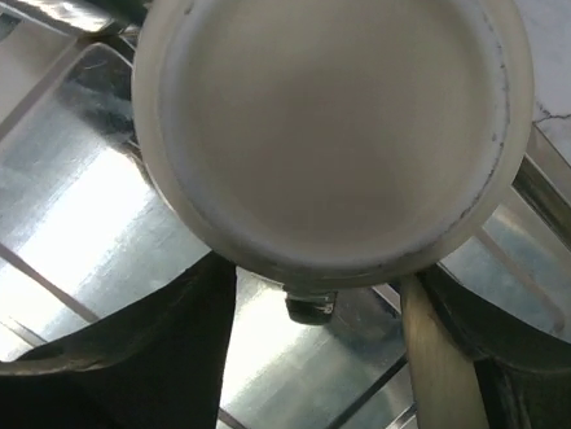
Q: depth of pixel (295, 410)
Tell me briefly.
A: The estimated depth of pixel (295, 410) from the camera is 22.1cm.
Q: Camera distance of pixel (14, 173)? Tell me briefly.
A: In this image, the depth of pixel (14, 173) is roughly 19.0cm.
Q: Which sits further from the lens, pixel (219, 88) or pixel (565, 18)? Answer in a sentence.
A: In terms of distance to the camera, between pixel (565, 18) and pixel (219, 88) the larger belongs to pixel (565, 18).
Q: Give me the depth of pixel (88, 47). Tell me briefly.
A: Pixel (88, 47) has a depth from the camera of 17.9cm.
